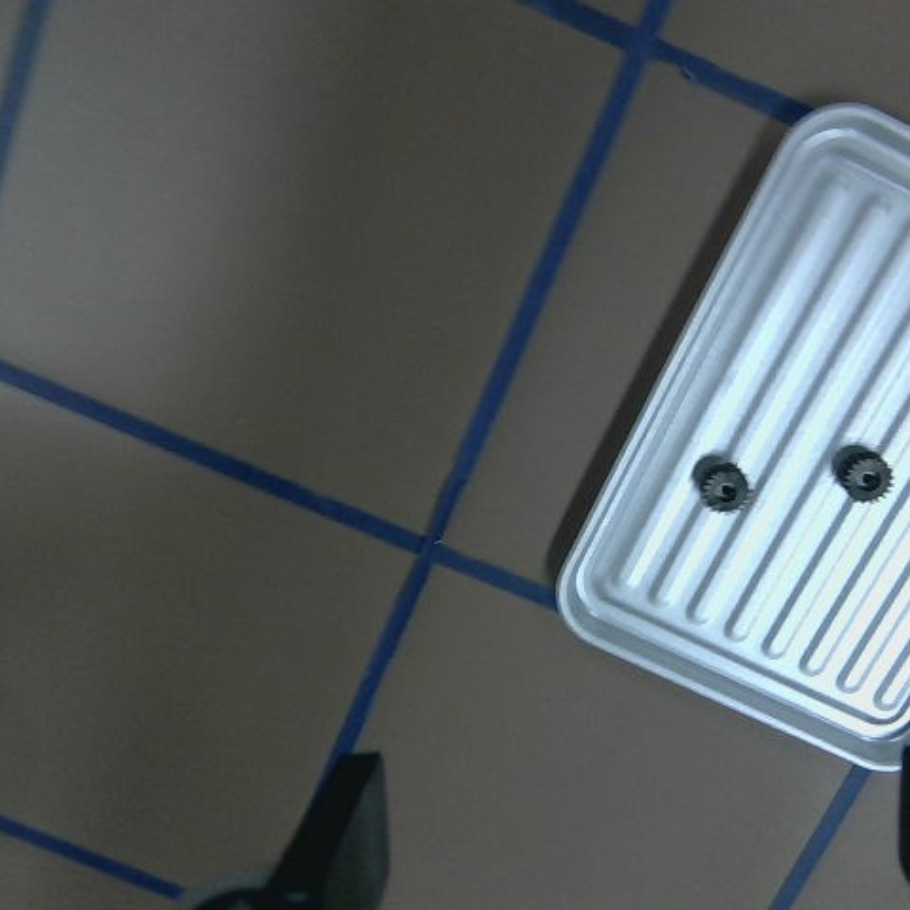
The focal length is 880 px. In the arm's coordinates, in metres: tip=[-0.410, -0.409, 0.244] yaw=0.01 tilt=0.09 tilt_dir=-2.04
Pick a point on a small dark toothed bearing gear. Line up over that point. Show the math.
Small dark toothed bearing gear: at (861, 469)
Spot straight below the gripper: (622, 476)
Gap right in the image ≈ 0.104 m
Gap up in the image ≈ 0.004 m
Image right, in the arm's axes = (cos(yaw), sin(yaw)) = (cos(0.01), sin(0.01)) = (1.000, 0.010)
Image up, in the arm's axes = (-sin(yaw), cos(yaw)) = (-0.010, 1.000)
Move = gap right × image right + gap up × image up = 0.104 × (1.000, 0.010) + 0.004 × (-0.010, 1.000) = (0.104, 0.005) m
New position = tip + move = (-0.410, -0.409) + (0.104, 0.005) = (-0.306, -0.404) m
Distance to move = √(0.104² + 0.005²) = 0.104 m
Lined up before moving (within 0.02 m)? 0.104 ≥ 0.02, so no
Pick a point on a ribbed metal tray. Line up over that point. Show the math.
Ribbed metal tray: at (903, 304)
Spot straight below the gripper: (622, 476)
Gap right in the image ≈ 0.121 m
Gap up in the image ≈ 0.075 m
Image right, in the arm's axes = (cos(yaw), sin(yaw)) = (cos(0.01), sin(0.01)) = (1.000, 0.010)
Image up, in the arm's axes = (-sin(yaw), cos(yaw)) = (-0.010, 1.000)
Move = gap right × image right + gap up × image up = 0.121 × (1.000, 0.010) + 0.075 × (-0.010, 1.000) = (0.120, 0.076) m
New position = tip + move = (-0.410, -0.409) + (0.120, 0.076) = (-0.290, -0.333) m
Distance to move = √(0.120² + 0.076²) = 0.142 m
Lined up before moving (within 0.02 m)? 0.142 ≥ 0.02, so no
